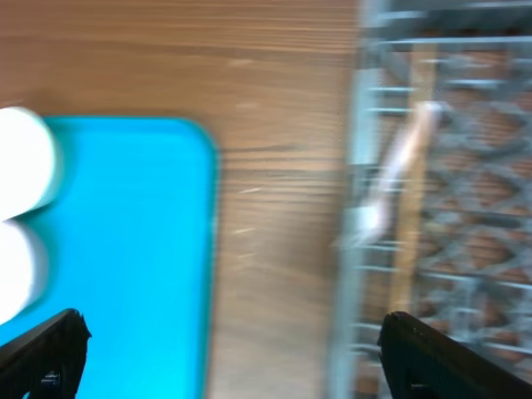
Query: Which side of the fingers is the teal tray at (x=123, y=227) on, and how far over, in cm? Number only. Use signs: + is right.
Result: -12.3
Query: How far forward of the tool tip is the teal tray, along the tool axis, in cm? Number only.
Result: 27.6
